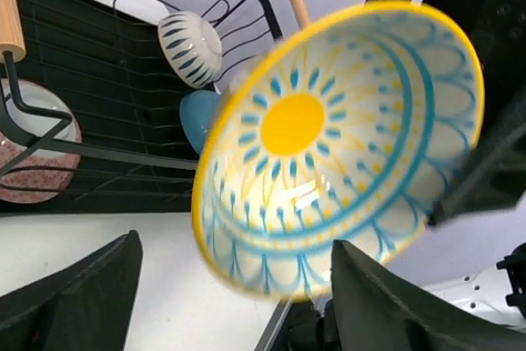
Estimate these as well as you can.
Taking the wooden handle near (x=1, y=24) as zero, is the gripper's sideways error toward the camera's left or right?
right
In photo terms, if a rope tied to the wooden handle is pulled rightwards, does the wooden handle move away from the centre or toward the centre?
toward the centre
